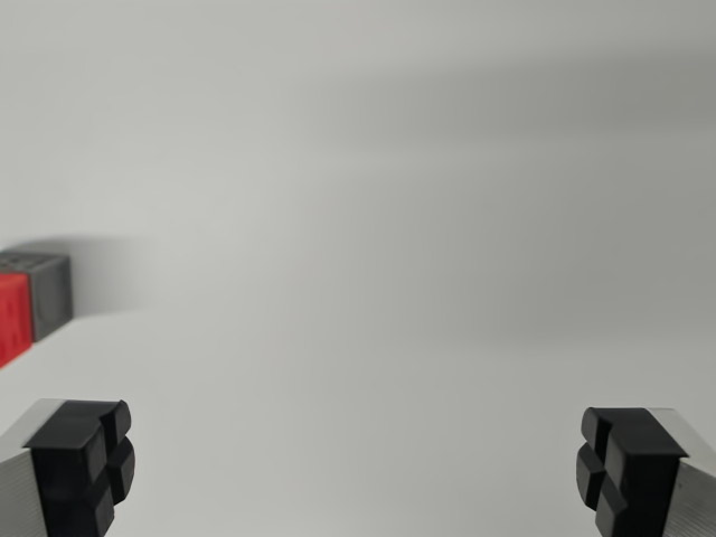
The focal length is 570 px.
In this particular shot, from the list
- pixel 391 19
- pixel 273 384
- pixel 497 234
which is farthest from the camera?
pixel 273 384

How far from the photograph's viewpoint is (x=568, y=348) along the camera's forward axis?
454 mm

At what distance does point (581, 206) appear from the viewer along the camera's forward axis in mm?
427

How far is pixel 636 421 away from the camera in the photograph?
10.1 cm

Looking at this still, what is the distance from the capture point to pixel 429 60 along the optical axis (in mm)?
405

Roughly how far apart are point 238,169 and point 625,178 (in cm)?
28.7

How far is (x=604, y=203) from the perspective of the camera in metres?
0.43

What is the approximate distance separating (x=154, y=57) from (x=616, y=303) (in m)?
0.39

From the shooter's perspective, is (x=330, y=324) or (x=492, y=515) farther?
(x=492, y=515)

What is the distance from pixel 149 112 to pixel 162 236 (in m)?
0.09

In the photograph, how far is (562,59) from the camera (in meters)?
0.40

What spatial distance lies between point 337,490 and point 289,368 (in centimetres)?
11.7

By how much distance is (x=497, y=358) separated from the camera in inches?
17.97

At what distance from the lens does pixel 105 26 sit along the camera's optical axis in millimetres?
401

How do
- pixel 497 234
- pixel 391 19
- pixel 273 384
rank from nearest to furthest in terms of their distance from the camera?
pixel 391 19, pixel 497 234, pixel 273 384

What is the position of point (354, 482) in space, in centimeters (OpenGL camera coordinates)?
(-1.1, -18.1, -48.4)

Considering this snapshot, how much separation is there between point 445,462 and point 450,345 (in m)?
0.10

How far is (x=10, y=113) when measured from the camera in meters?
0.42

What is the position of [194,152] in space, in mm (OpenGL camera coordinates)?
(-128, 87, -421)

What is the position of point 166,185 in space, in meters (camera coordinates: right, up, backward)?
(-0.151, 0.064, -0.427)

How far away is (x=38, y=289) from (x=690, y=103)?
1.581 feet

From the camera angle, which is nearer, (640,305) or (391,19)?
(391,19)

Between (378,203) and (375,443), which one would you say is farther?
(375,443)
